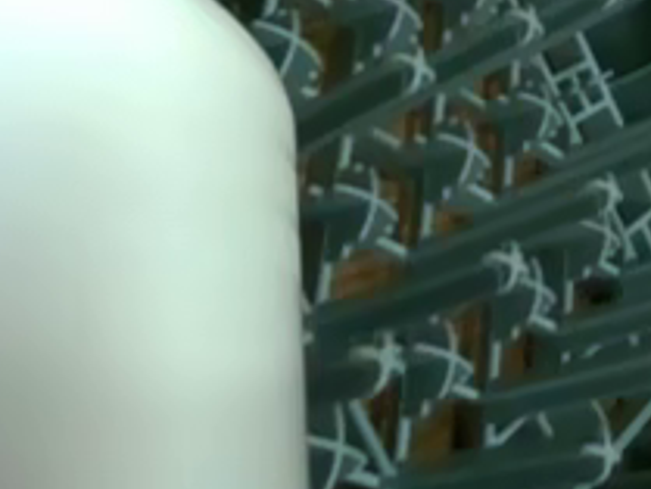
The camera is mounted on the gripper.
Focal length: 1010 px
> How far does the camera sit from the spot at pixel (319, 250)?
0.30 m
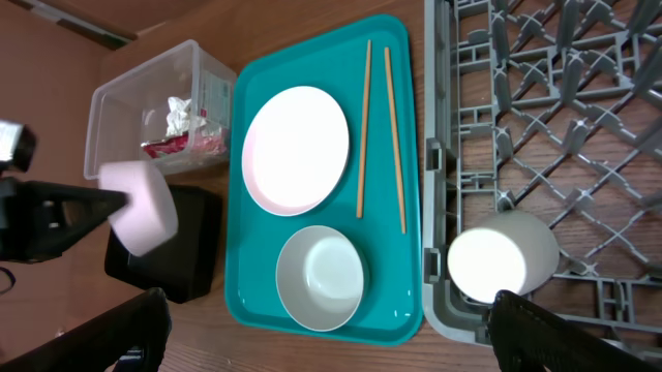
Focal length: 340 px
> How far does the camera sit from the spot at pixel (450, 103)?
0.34 m
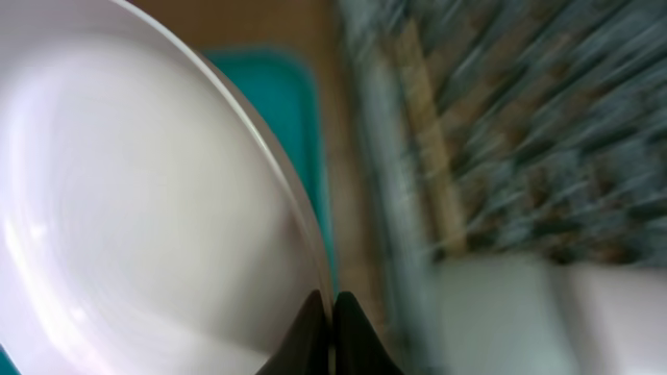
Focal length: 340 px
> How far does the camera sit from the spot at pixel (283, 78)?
0.27 m
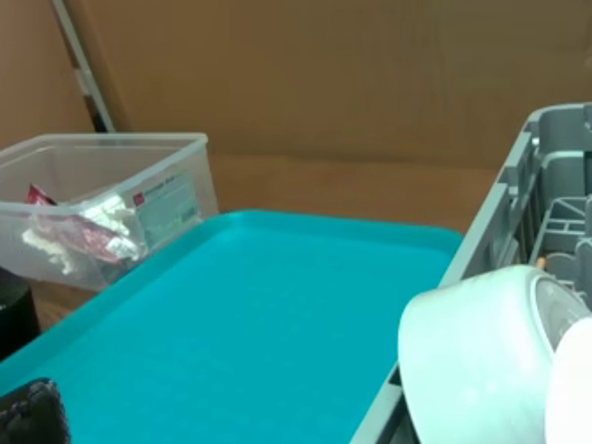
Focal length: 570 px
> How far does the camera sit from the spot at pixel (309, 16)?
0.70 m
